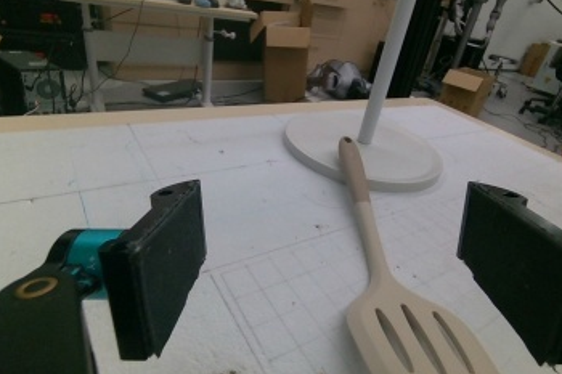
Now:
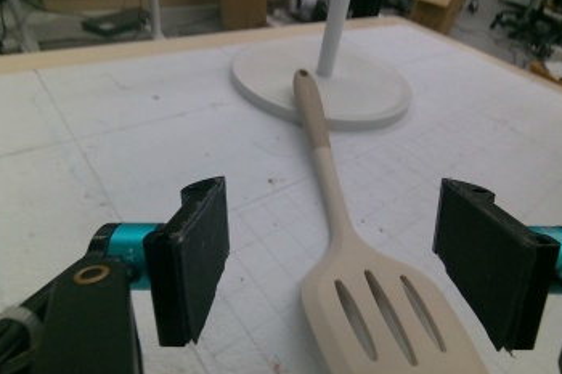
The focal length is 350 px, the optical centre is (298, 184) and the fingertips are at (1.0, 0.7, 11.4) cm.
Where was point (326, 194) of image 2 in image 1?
[366, 241]
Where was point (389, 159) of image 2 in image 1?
[422, 218]
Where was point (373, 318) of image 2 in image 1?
[409, 341]
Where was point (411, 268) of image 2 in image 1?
[442, 308]
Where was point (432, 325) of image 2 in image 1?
[462, 353]
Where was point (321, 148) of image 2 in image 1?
[363, 202]
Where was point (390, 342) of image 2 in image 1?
[426, 362]
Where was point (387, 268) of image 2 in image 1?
[421, 305]
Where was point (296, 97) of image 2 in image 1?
[340, 159]
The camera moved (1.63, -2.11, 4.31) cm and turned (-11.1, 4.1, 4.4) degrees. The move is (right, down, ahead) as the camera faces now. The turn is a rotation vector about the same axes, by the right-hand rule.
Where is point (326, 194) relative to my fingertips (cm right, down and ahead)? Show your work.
Match in image 1: (366, 241)
Lens distortion: small
With the camera's turn undone = (366, 241) rotated by (11.1, -4.1, -4.4) degrees = (341, 168)
Parallax in y = 168 - 194 = -26 px
Pixels from centre = 168 - 184 = -16 px
Depth = (focal length * move down - pixels from centre * move ahead) / parallax = (350 * (-2.11) - (-16) * 4.31) / (-26) = (-738.5 - (-68.96)) / (-26) = -669.54 / (-26) = 25.8 cm
Right of the camera = (x - centre x) * depth / focal length = (326 - 298) * 25.8 / 350 = 2.1 cm
Down from the camera = (y - centre y) * depth / focal length = (194 - 184) * 25.8 / 350 = 0.7 cm
Offset = (right, down, depth) - fingertips = (2.1, 0.7, 25.8) - (1.0, 0.7, 11.4) = (1.1, 0.0, 14.4) cm
If I closed now, would that point be between the fingertips? no
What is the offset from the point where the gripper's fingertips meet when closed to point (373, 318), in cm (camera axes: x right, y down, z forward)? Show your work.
Match in image 1: (409, 341)
Lens distortion: small
With the camera's turn undone = (409, 341) rotated by (11.1, -4.1, -4.4) degrees = (384, 256)
Parallax in y = 256 - 318 = -62 px
Pixels from centre = 256 - 184 = 72 px
Depth = (focal length * move down - pixels from centre * move ahead) / parallax = (350 * (-2.11) - 72 * 4.31) / (-62) = (-738.5 - 310.32) / (-62) = -1048.82 / (-62) = 16.9 cm
Right of the camera = (x - centre x) * depth / focal length = (373 - 298) * 16.9 / 350 = 3.6 cm
Down from the camera = (y - centre y) * depth / focal length = (318 - 184) * 16.9 / 350 = 6.5 cm
Offset = (right, down, depth) - fingertips = (3.6, 6.5, 16.9) - (1.0, 0.7, 11.4) = (2.6, 5.8, 5.5) cm
If I closed now, would that point be between the fingertips? no
